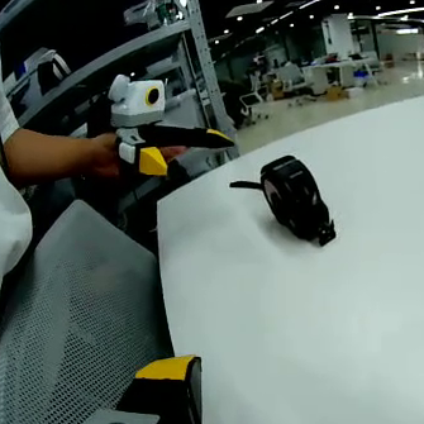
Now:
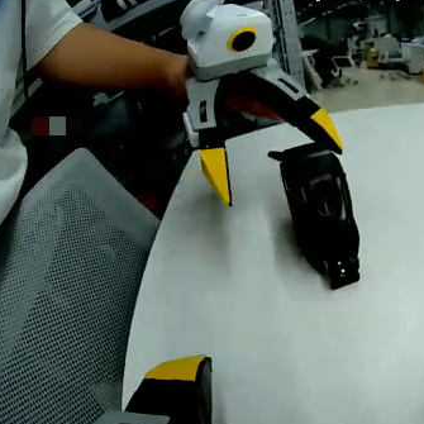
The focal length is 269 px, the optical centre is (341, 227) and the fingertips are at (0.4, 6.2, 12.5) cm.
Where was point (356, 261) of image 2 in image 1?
[330, 224]
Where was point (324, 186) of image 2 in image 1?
[300, 178]
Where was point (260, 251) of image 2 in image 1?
[257, 247]
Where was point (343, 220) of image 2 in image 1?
[315, 203]
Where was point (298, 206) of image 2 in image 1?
[283, 198]
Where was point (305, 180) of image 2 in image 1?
[286, 176]
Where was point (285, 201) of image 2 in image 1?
[265, 205]
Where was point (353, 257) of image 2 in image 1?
[327, 222]
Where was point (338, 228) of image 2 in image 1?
[314, 207]
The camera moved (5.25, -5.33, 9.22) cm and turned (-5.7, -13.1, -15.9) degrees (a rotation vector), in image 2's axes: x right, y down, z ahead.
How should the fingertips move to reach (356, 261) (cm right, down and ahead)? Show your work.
In image 1: (330, 224)
Lens distortion: small
Corrected for the turn = (330, 224) rotated by (5.7, 13.1, 15.9) degrees = (397, 203)
Parallax in y = 203 − 261 = -58 px
Pixels from centre = 203 − 227 = -24 px
Depth = (focal length × move down − pixels from centre × move ahead) ÷ parallax = (269 × (-5.33) − (-24) × 9.22) ÷ (-58) = (-1433.77 − (-221.28)) ÷ (-58) = -1212.49 ÷ (-58) = 20.9 cm
Right of the camera = (x − centre x) × depth ÷ focal length = (356 − 341) × 20.9 ÷ 269 = 1.2 cm
Down from the camera = (y − centre y) × depth ÷ focal length = (261 − 227) × 20.9 ÷ 269 = 2.6 cm
Offset = (right, down, depth) − fingertips = (1.2, 2.6, 20.9) − (0.4, 6.2, 12.5) = (0.8, -3.6, 8.4) cm
Would the fingertips close on that exact spot? no
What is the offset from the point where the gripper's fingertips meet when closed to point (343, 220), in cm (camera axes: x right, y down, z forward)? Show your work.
In image 1: (315, 203)
Lens distortion: small
Corrected for the turn = (315, 203) rotated by (5.7, 13.1, 15.9) degrees = (388, 178)
Parallax in x = 388 − 343 = 45 px
Pixels from centre = 388 − 341 = 47 px
Depth = (focal length × move right − pixels from centre × move ahead) ÷ parallax = (269 × 5.25 − 47 × 9.22) ÷ 45 = (1412.25 − 433.34) ÷ 45 = 978.91 ÷ 45 = 21.8 cm
Right of the camera = (x − centre x) × depth ÷ focal length = (343 − 341) × 21.8 ÷ 269 = 0.2 cm
Down from the camera = (y − centre y) × depth ÷ focal length = (220 − 227) × 21.8 ÷ 269 = -0.6 cm
Offset = (right, down, depth) − fingertips = (0.2, -0.6, 21.8) − (0.4, 6.2, 12.5) = (-0.2, -6.8, 9.3) cm
Would the fingertips close on that exact spot? no
